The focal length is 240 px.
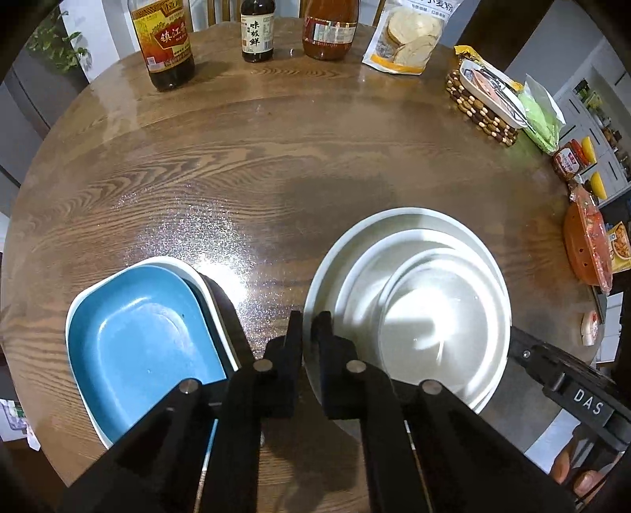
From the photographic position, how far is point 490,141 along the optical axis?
26.9cm

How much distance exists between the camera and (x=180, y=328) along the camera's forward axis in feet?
0.461

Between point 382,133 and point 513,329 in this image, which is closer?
point 513,329

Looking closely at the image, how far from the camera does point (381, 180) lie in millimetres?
209

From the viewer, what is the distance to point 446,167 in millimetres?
229

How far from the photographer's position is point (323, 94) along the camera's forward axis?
23.7cm

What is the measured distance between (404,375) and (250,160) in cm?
20.3

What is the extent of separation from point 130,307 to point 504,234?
1.206 ft

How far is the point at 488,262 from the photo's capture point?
128 millimetres

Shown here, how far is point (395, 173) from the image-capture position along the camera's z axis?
21.4 centimetres

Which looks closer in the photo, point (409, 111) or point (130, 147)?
point (130, 147)

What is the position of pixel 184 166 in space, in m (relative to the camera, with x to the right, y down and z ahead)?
(-0.122, -0.084, 0.188)

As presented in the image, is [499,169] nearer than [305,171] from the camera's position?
No

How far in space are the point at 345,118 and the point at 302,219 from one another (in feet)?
0.435

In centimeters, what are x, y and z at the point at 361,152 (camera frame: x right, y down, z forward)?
(4.3, -10.2, 21.5)

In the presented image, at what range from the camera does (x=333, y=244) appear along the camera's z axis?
0.603 ft

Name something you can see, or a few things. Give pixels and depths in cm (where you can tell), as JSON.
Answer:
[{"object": "blue dish", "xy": [138, 339], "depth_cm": 13.3}, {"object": "orange packet", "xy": [588, 245]}, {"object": "beaded trivet", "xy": [481, 107], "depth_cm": 25.3}, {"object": "round wooden table", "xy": [276, 158], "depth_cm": 20.1}, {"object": "snack bag", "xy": [406, 40]}]

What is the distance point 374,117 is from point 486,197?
0.161 m
